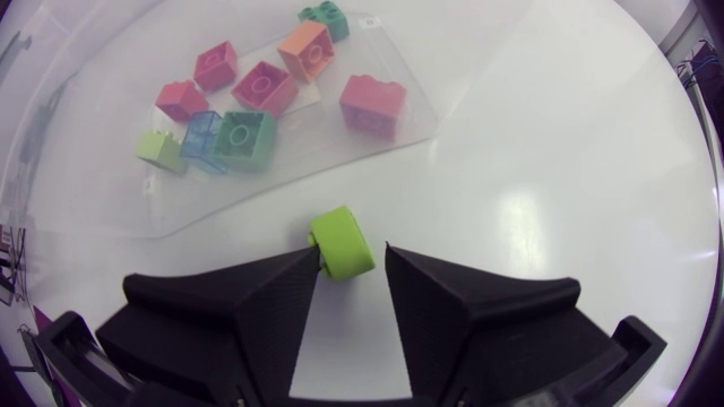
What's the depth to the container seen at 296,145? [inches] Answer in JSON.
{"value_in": 6.3}
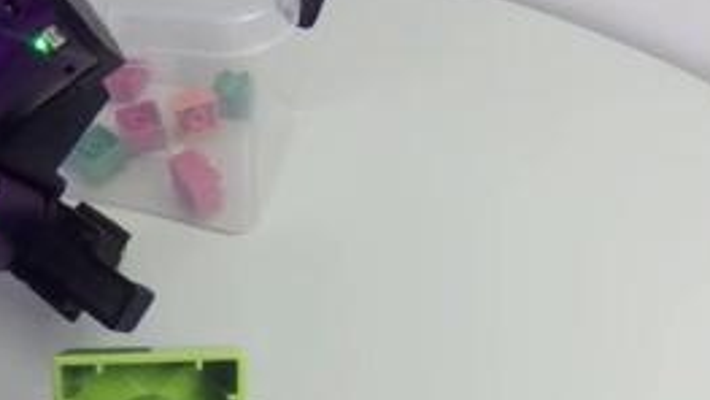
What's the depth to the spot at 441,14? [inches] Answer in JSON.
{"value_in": 22.5}
